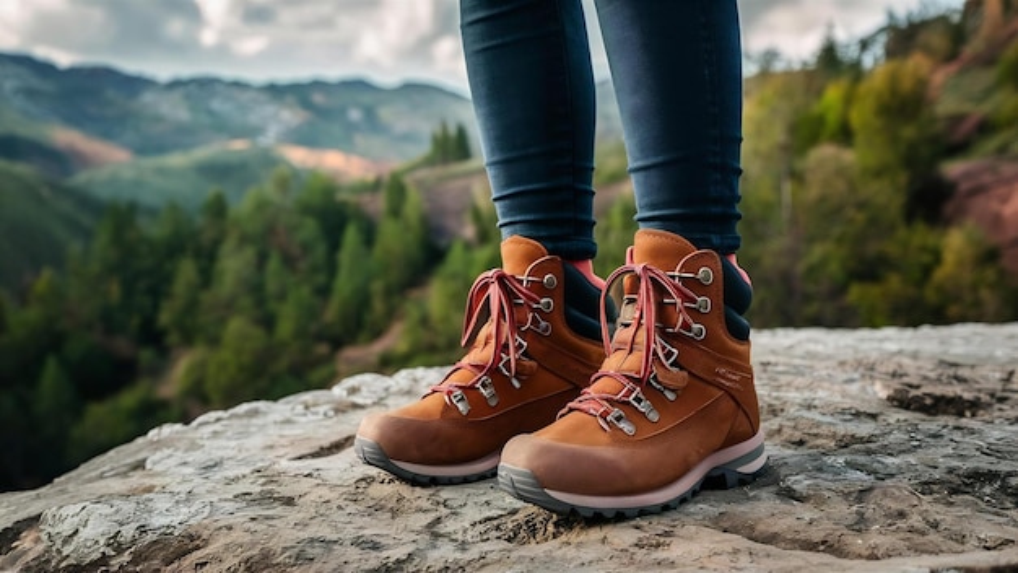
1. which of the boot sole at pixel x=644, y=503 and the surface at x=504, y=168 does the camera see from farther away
The surface at x=504, y=168.
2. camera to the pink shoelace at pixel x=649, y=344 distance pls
1.22 metres.
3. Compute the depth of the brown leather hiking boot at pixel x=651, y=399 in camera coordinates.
1.22 metres.
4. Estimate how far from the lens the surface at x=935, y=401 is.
1.66 metres.
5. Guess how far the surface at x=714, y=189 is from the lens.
1.21 metres.
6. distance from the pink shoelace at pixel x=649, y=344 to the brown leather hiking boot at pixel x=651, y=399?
0.05 metres.
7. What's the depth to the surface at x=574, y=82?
1.32 metres.
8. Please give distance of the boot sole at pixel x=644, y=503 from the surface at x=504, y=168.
0.39 metres.
